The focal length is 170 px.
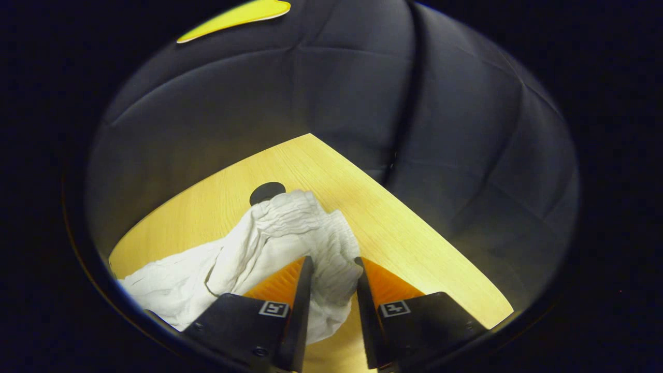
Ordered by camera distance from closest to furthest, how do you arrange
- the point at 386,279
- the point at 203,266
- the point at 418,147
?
the point at 386,279 < the point at 203,266 < the point at 418,147

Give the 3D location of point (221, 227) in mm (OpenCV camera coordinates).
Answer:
(-167, 64, 205)

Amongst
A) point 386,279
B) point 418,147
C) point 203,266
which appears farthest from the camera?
point 418,147

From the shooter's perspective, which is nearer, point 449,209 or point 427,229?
point 427,229

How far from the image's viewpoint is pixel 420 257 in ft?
0.548

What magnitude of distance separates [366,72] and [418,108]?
0.452ft

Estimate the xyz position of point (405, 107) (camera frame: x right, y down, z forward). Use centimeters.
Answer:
(15.8, -20.3, 29.0)

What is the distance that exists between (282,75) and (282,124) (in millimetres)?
116

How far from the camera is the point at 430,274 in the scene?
5.83 inches

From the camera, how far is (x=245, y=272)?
0.469 feet

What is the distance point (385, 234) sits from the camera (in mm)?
195

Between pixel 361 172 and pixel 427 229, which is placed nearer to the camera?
pixel 427 229

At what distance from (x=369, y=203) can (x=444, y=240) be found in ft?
0.415

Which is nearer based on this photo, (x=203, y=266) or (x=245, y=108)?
(x=203, y=266)

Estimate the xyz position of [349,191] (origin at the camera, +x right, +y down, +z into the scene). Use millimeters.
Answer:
(26, 2, 249)

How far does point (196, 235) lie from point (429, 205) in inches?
20.46

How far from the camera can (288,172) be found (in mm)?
289

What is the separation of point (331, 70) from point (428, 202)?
0.419 m

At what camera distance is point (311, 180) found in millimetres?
271

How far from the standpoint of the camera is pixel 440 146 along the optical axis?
0.930 ft

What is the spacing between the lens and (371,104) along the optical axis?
317mm

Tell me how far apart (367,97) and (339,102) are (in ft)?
0.211

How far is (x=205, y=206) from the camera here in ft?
0.766
